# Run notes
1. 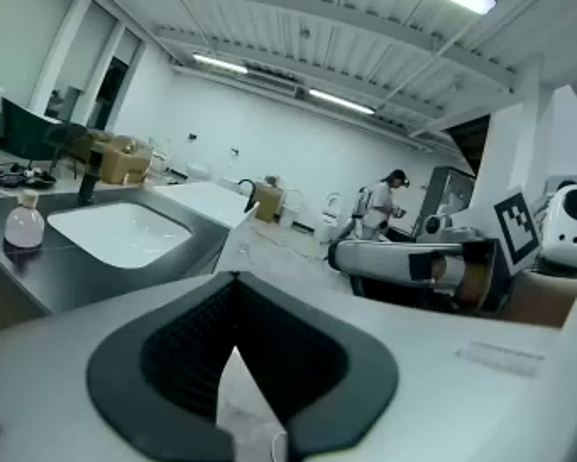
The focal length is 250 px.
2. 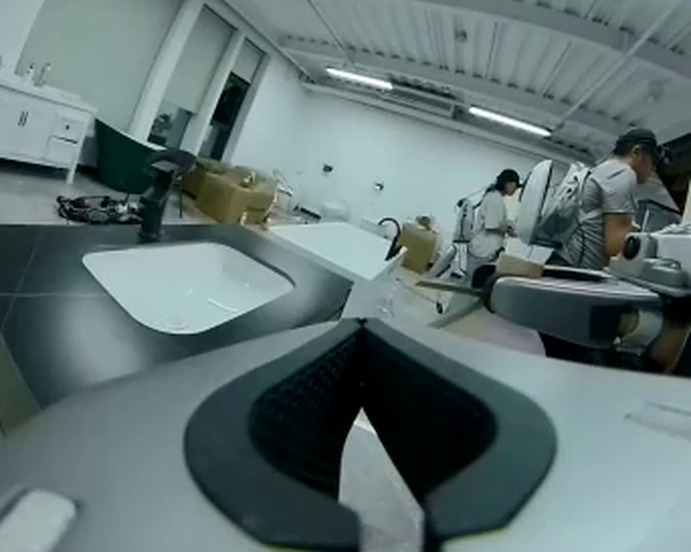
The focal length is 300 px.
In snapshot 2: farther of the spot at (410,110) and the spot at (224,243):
spot at (410,110)
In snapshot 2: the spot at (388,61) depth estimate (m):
3.46
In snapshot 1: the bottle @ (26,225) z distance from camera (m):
0.33
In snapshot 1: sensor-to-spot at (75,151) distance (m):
2.86
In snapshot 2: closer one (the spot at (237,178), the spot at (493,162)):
spot at (237,178)
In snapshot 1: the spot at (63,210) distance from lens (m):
0.53
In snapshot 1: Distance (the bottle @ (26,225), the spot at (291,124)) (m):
4.98
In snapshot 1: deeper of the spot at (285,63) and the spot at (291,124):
spot at (291,124)
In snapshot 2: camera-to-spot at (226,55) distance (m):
3.50
